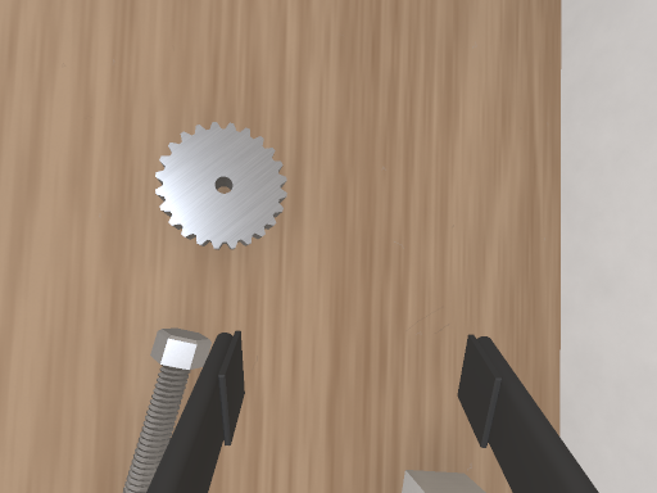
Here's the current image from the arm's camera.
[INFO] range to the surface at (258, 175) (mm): 155
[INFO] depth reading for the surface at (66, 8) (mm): 158
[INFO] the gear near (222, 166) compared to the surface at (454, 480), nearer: gear near (222, 166)
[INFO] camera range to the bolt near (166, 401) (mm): 150
